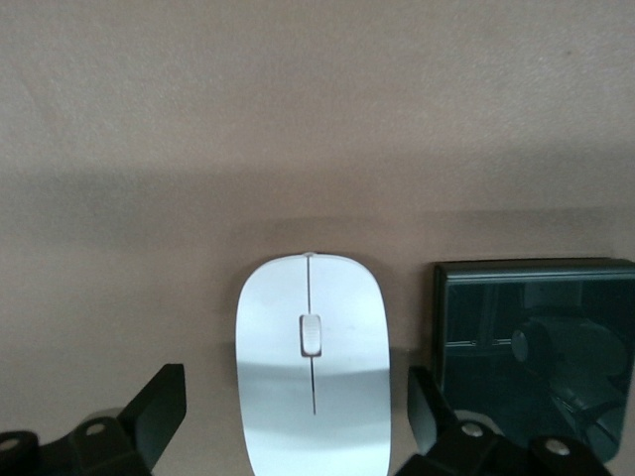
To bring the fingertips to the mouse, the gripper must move 0.8 cm to the right, 2.5 cm up and 2.7 cm back.
